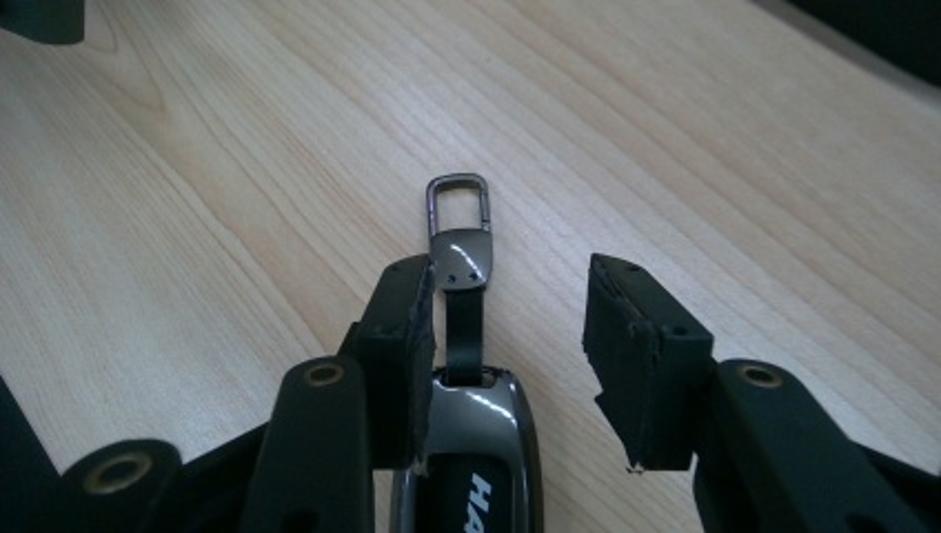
Operator: Quick one: depth of the key fob at pixel (476, 494) (centimetres)? Answer in JSON.
Robot: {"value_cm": 12.6}
Operator: the grey metal key clip at pixel (462, 245), width
In centimetres, please. Answer in JSON.
Robot: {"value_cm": 2.0}
Operator: Compute the depth of the grey metal key clip at pixel (462, 245) in camera coordinates. In centimetres, please. Answer in JSON.
Robot: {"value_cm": 15.6}
